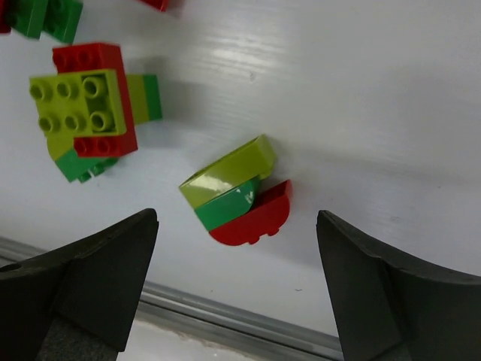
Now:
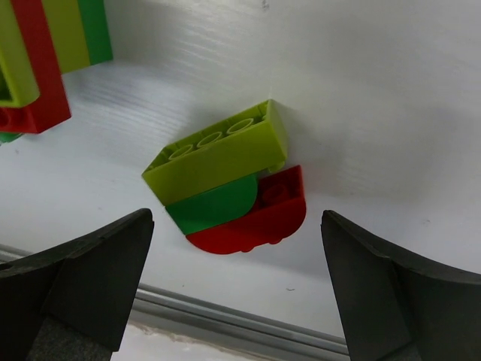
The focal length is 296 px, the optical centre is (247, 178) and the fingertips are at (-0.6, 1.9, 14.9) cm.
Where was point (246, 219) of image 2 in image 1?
[249, 215]
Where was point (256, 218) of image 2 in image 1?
[255, 213]
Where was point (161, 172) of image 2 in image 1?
[192, 184]
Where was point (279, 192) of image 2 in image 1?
[273, 196]
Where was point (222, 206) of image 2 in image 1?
[232, 205]
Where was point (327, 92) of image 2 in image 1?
[299, 126]
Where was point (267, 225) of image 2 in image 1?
[264, 218]
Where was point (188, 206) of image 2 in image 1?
[209, 207]
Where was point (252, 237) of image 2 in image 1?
[254, 229]
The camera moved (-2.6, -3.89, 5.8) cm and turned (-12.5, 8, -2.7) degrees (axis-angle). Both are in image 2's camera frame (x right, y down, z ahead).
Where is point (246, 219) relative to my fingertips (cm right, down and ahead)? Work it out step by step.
In image 1: (249, 215)
Lens distortion: small
Without the rotation = (249, 215) rotated by (12.5, -8, 2.7) degrees = (207, 149)
Shift in y = 149 − 219 = -70 px
Pixels from centre = 149 − 178 = -29 px
Depth = (focal length × move down − pixels from centre × move ahead) / shift = (296 × (-3.89) − (-29) × 5.8) / (-70) = (-1151.44 − (-168.2)) / (-70) = -983.24 / (-70) = 14.0 cm
Right of the camera = (x − centre x) × depth / focal length = (246 − 247) × 14.0 / 296 = 0.0 cm
Down from the camera = (y − centre y) × depth / focal length = (219 − 178) × 14.0 / 296 = 1.9 cm
From the fingertips = (right, down, depth) − fingertips = (0.0, 1.9, 14.0) − (-0.6, 1.9, 14.9) = (0.6, 0.0, -0.9) cm
Between the fingers? yes
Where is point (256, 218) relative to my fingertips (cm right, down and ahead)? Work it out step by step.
In image 1: (255, 213)
Lens distortion: small
Without the rotation = (255, 213) rotated by (12.5, -8, 2.7) degrees = (213, 147)
Shift in y = 147 − 218 = -71 px
Pixels from centre = 147 − 178 = -31 px
Depth = (focal length × move down − pixels from centre × move ahead) / shift = (296 × (-3.89) − (-31) × 5.8) / (-71) = (-1151.44 − (-179.8)) / (-71) = -971.64 / (-71) = 13.7 cm
Right of the camera = (x − centre x) × depth / focal length = (256 − 247) × 13.7 / 296 = 0.4 cm
Down from the camera = (y − centre y) × depth / focal length = (218 − 178) × 13.7 / 296 = 1.9 cm
From the fingertips = (right, down, depth) − fingertips = (0.4, 1.9, 13.7) − (-0.6, 1.9, 14.9) = (1.0, 0.0, -1.2) cm
Between the fingers? yes
